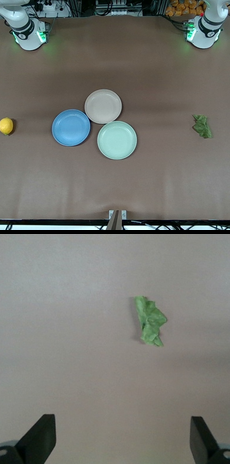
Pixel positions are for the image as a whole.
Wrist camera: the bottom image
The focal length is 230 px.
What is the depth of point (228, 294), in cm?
59.8
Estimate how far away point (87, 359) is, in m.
0.640
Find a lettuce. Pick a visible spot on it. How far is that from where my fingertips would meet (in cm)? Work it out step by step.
Where the fingertips would meet: pixel (123, 427), depth ≈ 16.4 cm
Lettuce: pixel (150, 321), depth ≈ 60.0 cm
Forward = object depth - fingertip depth = 60.0 - 16.4 = 43.6 cm
Right of the fingertips ≈ 4.3 cm
Down from the fingertips ≈ -11.5 cm
Straight-line distance = √(forward² + right² + down²) = √(43.6² + 4.3² + (-11.5)²) = 45.3 cm
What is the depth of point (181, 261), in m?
0.586
